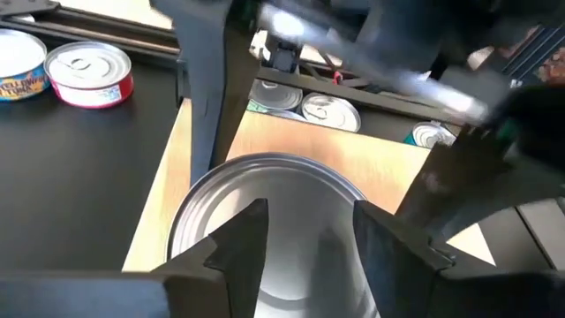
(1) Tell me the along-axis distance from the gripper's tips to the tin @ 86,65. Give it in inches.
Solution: 8.9
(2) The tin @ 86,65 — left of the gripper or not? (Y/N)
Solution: Y
